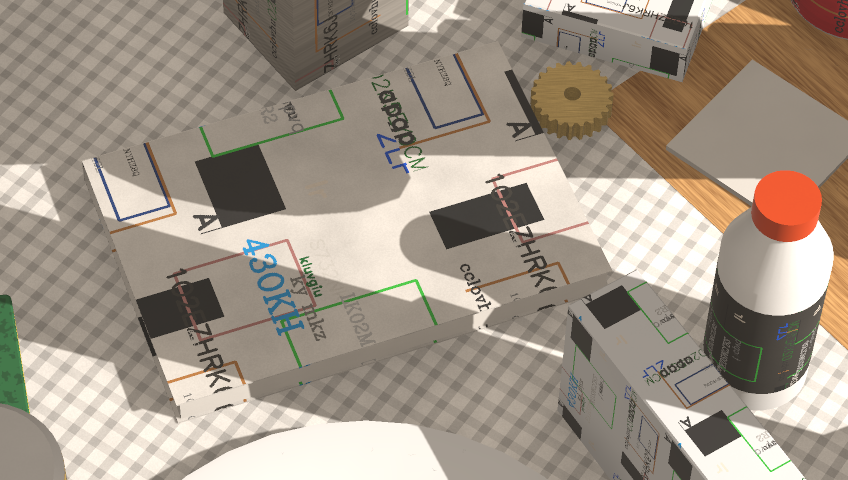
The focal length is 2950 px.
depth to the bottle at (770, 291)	1.3 metres.
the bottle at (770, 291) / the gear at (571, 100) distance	0.2 metres.
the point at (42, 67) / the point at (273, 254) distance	0.2 metres.
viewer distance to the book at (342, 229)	1.4 metres.
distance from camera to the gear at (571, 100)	1.5 metres.
